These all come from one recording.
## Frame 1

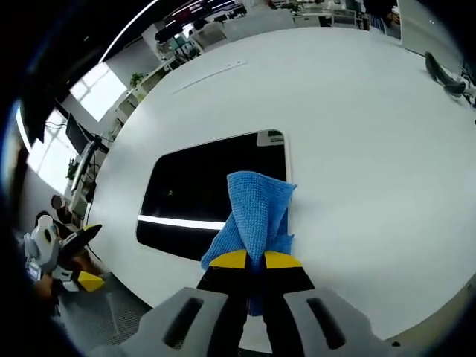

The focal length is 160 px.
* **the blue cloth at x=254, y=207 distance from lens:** 4 inches
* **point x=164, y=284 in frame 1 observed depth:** 6 inches
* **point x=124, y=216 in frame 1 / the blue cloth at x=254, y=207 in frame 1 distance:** 11 inches
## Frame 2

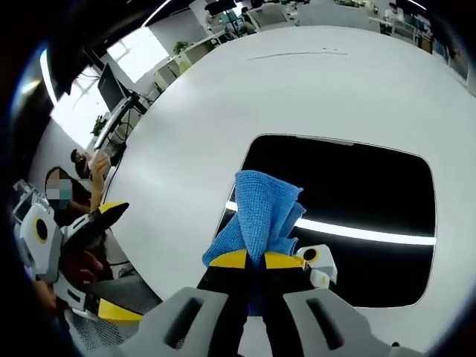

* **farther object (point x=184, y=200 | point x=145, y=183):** Point x=145, y=183
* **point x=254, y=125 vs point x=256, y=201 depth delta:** 4 inches
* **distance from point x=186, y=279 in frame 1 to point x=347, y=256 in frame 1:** 7 inches
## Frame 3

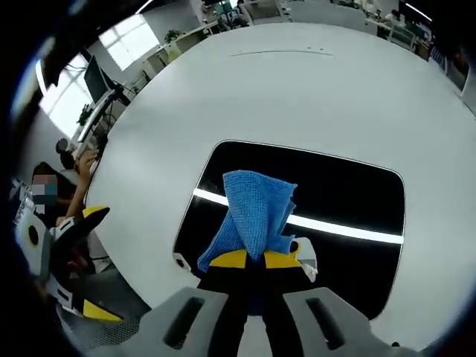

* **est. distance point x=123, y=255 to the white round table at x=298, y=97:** 15 inches
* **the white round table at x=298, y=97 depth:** 8 inches
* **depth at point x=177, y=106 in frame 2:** 15 inches
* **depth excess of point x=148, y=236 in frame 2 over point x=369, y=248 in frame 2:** 4 inches
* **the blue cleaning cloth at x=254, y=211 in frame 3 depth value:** 4 inches
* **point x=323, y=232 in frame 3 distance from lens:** 5 inches
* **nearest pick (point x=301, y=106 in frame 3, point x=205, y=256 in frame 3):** Point x=205, y=256 in frame 3
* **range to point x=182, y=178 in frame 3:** 8 inches
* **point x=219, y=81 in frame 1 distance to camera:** 14 inches
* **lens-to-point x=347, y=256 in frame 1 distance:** 4 inches
